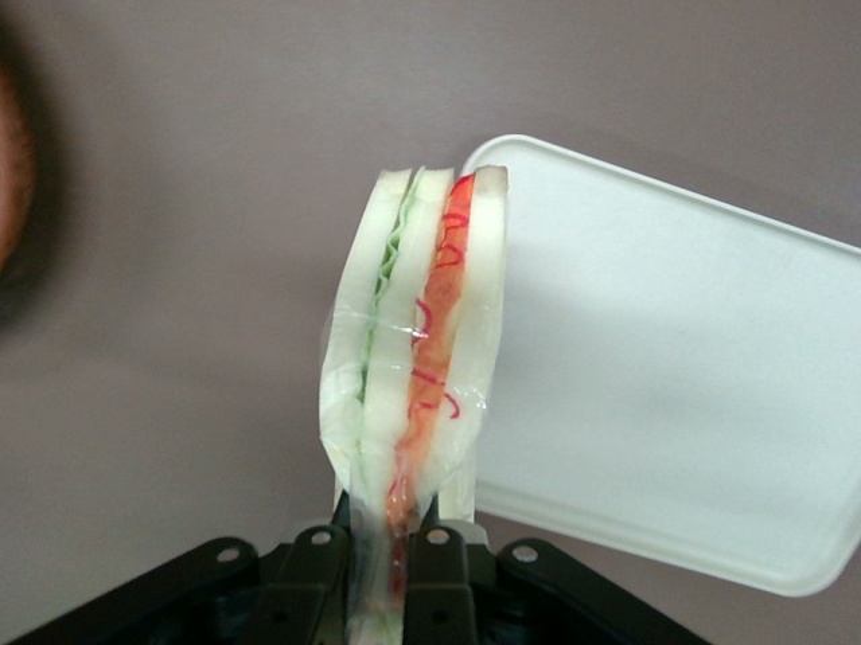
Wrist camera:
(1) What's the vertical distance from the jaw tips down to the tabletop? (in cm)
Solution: Approximately 21.5 cm.
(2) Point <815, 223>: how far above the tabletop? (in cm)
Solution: Approximately 0.0 cm.
